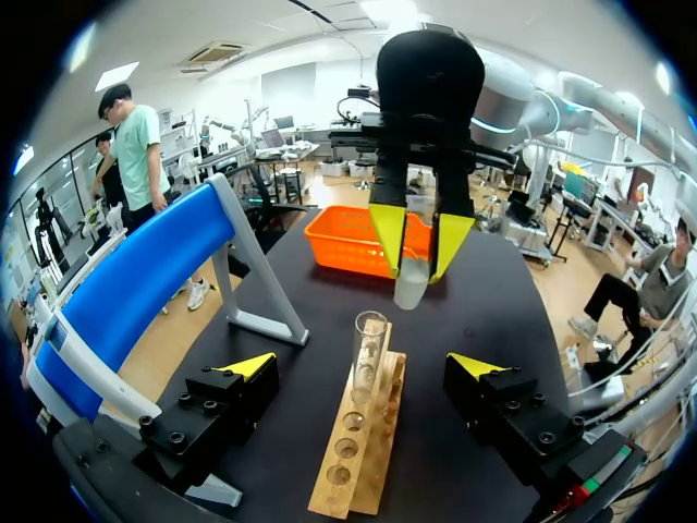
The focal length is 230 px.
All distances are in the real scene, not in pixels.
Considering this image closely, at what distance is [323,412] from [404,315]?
0.722 feet

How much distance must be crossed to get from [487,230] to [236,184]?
9.508 ft

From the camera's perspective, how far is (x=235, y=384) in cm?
6.5

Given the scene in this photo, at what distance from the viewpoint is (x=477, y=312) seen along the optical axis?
0.41m

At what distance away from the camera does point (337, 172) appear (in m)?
3.50

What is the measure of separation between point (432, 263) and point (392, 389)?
236 mm

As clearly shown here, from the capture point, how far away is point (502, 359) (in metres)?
0.32

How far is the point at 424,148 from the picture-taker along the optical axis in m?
0.14

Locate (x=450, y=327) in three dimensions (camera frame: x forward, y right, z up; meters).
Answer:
(0.385, 0.163, -0.098)

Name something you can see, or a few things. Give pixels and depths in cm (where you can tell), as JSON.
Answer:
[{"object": "test tube", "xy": [366, 345]}, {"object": "stopper", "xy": [408, 284], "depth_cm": 12.1}, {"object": "blue stand", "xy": [143, 274]}]

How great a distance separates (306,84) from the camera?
3.94 meters

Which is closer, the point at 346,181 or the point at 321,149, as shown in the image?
the point at 346,181

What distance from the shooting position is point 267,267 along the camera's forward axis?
0.28 m

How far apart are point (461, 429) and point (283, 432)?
24.2 centimetres

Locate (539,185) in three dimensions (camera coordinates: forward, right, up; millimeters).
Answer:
(1687, 1818, 879)

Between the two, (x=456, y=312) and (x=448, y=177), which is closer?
(x=448, y=177)

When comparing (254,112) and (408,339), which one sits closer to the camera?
(408,339)

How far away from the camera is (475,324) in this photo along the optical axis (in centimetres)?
38.7
